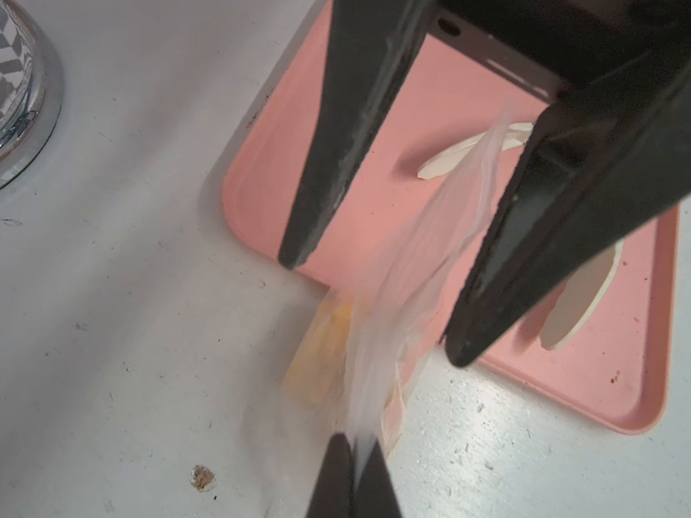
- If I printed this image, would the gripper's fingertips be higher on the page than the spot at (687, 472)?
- Yes.
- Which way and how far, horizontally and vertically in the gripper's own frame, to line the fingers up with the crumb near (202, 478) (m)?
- You'd move 0.065m left and 0.123m down.
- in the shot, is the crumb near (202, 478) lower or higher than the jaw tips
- The crumb near (202, 478) is lower in the shot.
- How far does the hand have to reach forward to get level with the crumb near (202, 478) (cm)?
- 6.7cm along the approach axis.
